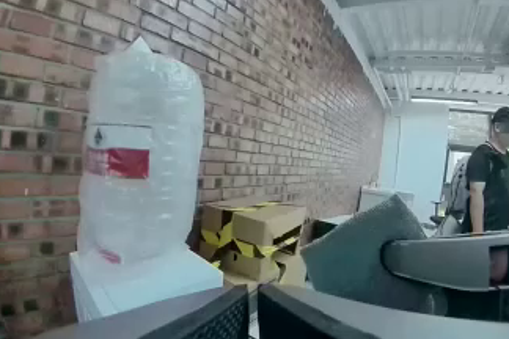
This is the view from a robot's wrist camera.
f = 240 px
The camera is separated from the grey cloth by 167 mm.
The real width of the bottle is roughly 235 mm.
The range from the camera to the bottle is 410 mm.
